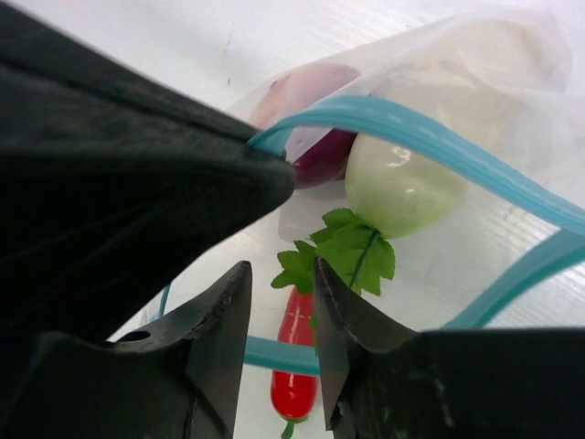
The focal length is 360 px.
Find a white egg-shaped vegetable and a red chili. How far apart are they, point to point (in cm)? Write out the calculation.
White egg-shaped vegetable: pixel (398, 191), depth: about 15.6 cm
Red chili: pixel (293, 392), depth: about 23.3 cm
Gap in the image plane: about 13.2 cm
Depth gap = 23.3 - 15.6 = 7.7 cm
Distance = sqrt(gap in the image plane^2 + depth gap^2) = sqrt(13.2^2 + 7.7^2) = 15.3 cm
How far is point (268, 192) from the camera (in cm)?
8.5
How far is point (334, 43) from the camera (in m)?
0.235
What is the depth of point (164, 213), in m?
0.066
